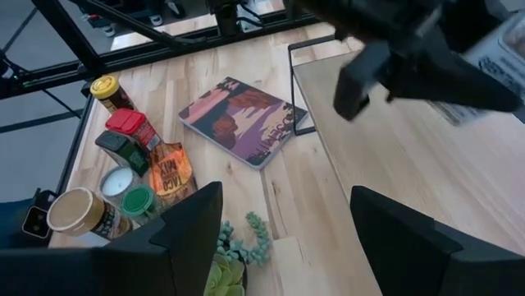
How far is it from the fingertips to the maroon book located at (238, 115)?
About 43.0 centimetres
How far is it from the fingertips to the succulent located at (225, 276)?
About 21.9 centimetres
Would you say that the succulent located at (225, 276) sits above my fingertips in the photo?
No
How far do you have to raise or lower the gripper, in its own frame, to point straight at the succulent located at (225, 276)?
17.3 centimetres down
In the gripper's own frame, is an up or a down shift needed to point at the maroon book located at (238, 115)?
Down
